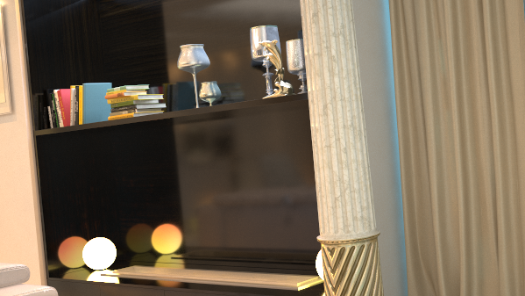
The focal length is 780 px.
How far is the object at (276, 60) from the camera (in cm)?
387.4
